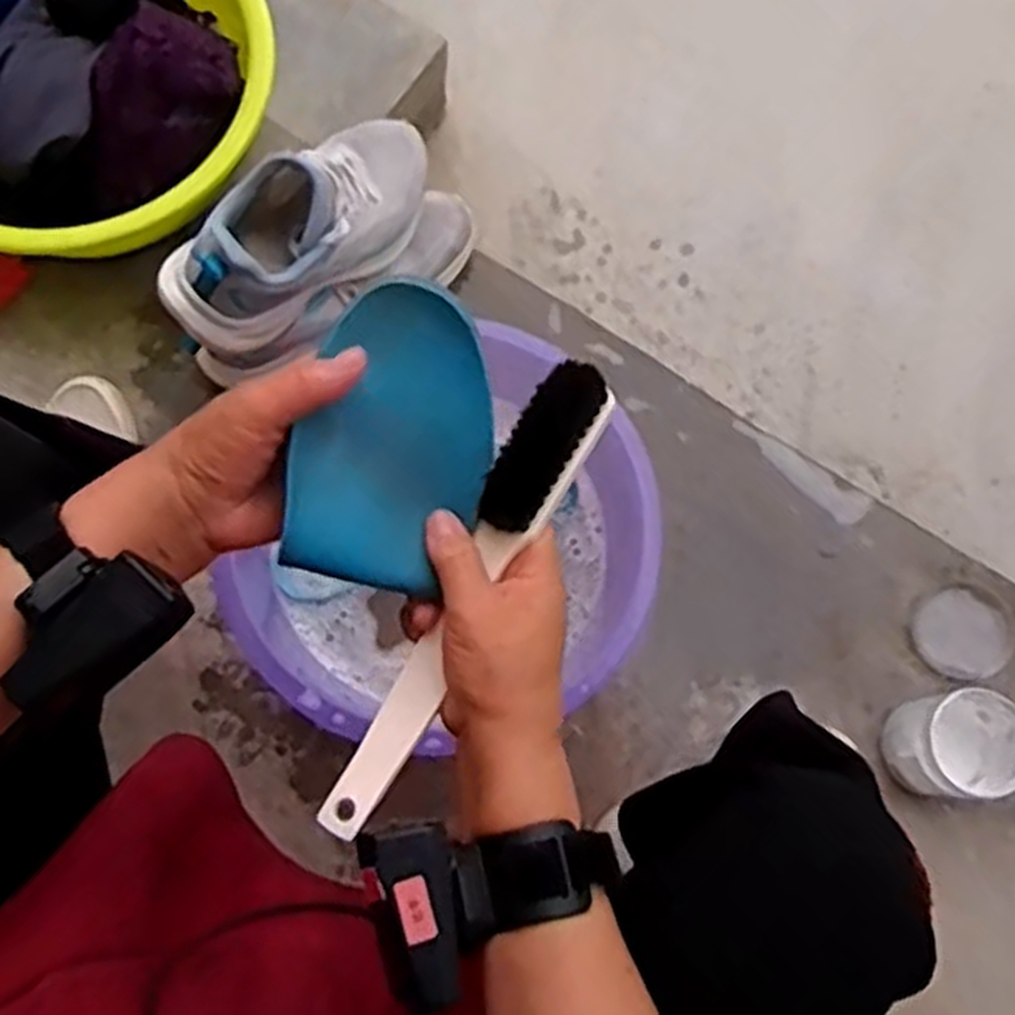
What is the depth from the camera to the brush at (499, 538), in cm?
44.9
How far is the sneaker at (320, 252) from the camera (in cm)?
80.4
